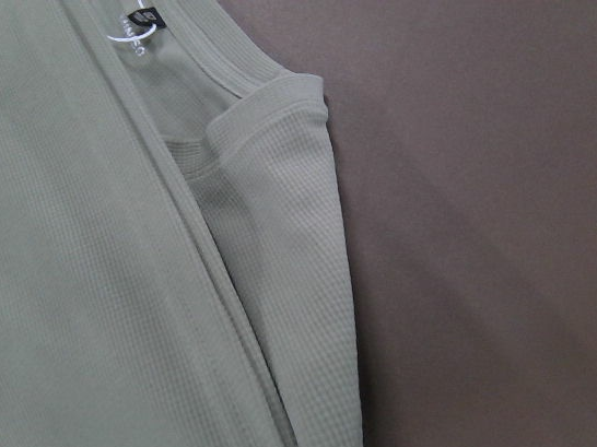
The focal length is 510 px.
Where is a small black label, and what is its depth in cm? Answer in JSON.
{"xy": [147, 16], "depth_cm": 25.5}
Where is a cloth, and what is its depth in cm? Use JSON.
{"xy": [113, 163], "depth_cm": 24.1}
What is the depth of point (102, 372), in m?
0.224
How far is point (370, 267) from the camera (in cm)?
21.9
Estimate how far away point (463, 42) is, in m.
0.224
